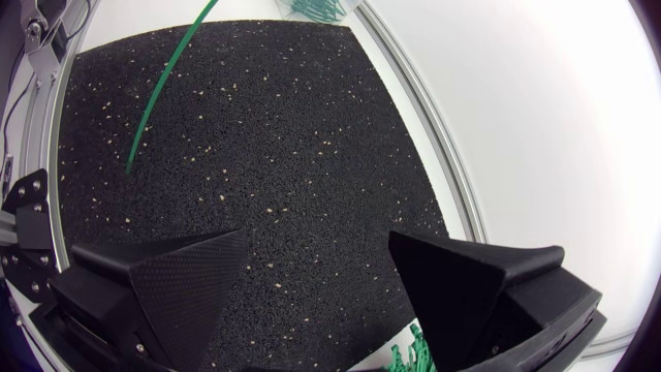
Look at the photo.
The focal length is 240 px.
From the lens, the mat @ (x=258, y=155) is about 0.291 m away.
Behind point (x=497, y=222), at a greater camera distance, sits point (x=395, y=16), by 0.081 m.
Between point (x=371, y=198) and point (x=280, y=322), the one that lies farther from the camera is point (x=371, y=198).
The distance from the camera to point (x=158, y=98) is 0.250 m.
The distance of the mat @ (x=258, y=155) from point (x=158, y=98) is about 0.166 m.
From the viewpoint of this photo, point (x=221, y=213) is 0.251 m away.
